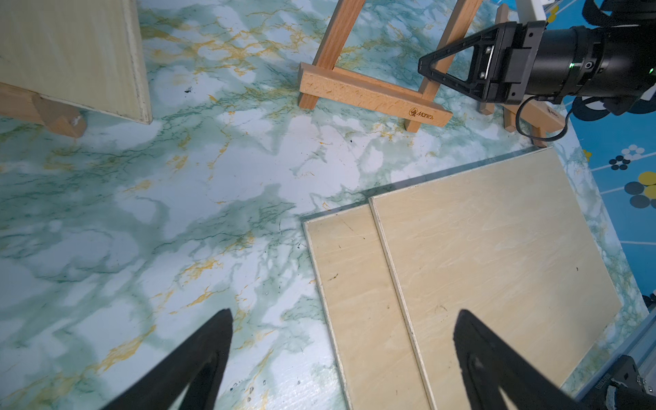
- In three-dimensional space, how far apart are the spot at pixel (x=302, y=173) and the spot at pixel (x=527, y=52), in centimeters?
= 23.6
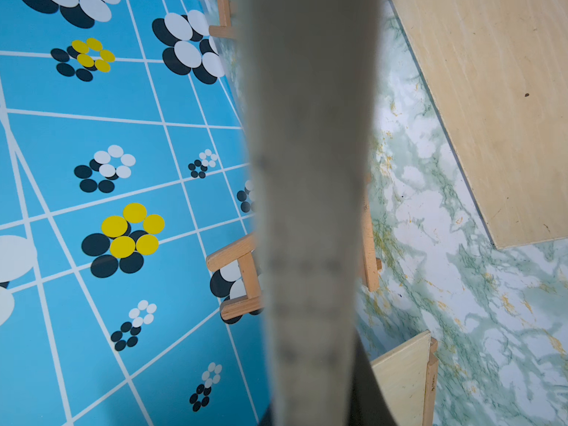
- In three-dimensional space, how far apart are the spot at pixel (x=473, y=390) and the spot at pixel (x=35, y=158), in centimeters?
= 74.6
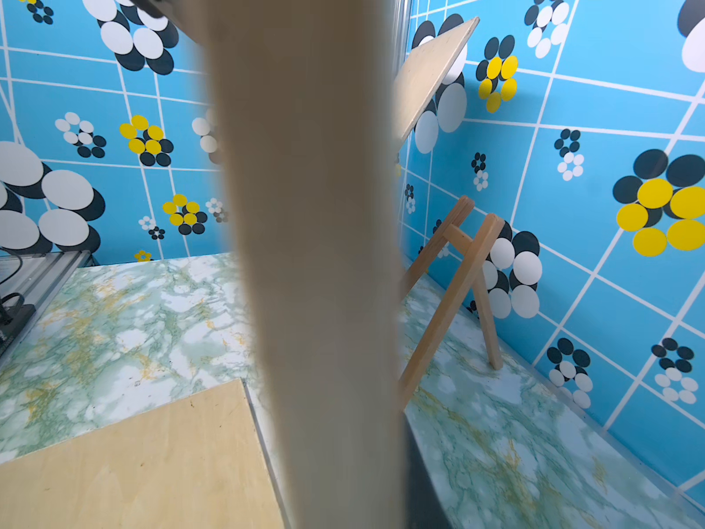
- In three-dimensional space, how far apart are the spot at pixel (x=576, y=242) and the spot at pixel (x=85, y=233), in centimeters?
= 93.1
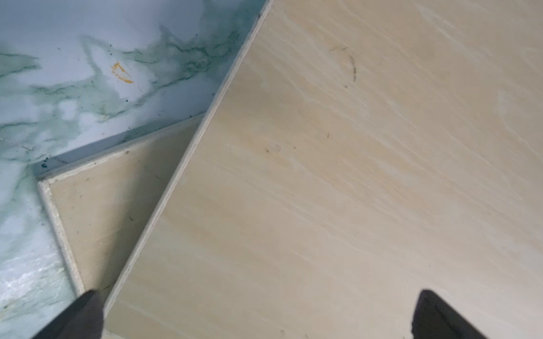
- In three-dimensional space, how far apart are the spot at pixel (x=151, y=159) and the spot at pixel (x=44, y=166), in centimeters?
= 4.7
